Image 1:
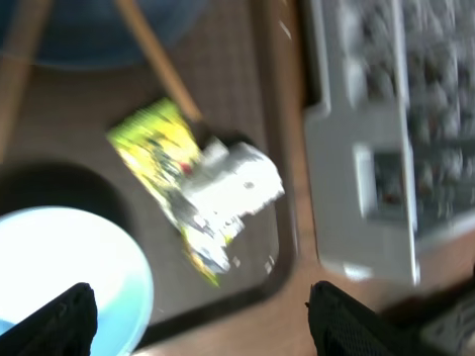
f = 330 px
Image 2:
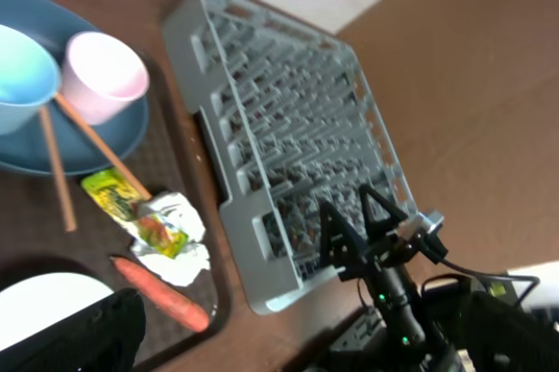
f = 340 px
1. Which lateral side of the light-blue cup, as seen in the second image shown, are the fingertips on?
right
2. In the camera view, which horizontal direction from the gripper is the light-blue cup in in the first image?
left
